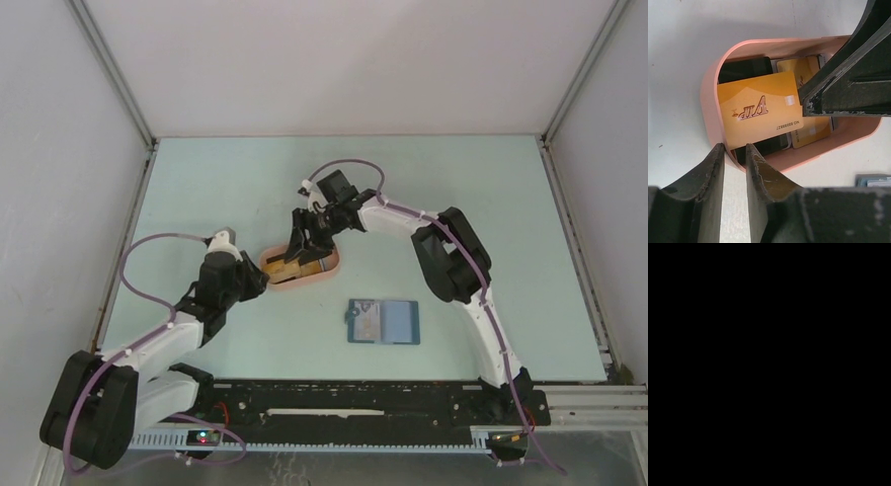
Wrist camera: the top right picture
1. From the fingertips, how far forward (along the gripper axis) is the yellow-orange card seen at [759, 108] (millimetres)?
47mm
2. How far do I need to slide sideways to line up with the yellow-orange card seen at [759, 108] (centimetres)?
2.1cm to the right
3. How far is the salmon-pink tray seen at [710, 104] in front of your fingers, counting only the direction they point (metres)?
0.024m
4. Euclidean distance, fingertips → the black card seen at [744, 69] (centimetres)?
7.2cm
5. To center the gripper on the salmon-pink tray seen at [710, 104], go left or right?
Left
